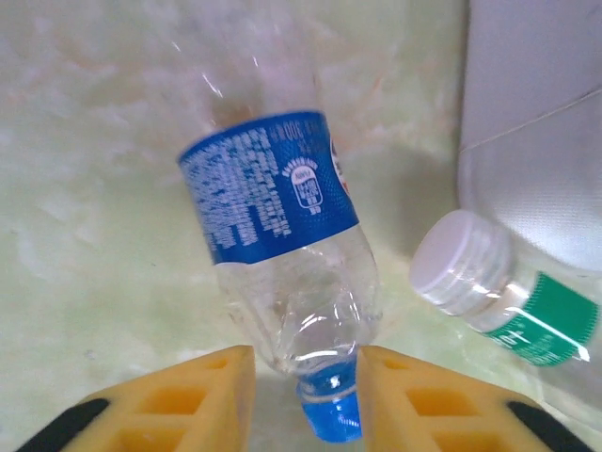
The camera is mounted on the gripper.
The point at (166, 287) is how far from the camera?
0.162 m.
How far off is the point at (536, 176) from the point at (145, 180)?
0.156 m.
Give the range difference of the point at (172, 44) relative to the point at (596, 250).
0.044 m.
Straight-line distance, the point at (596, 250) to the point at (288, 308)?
0.105 m.
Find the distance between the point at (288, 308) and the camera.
0.111 m.
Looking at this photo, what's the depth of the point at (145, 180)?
0.163 m.
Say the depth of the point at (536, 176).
0.129 m.
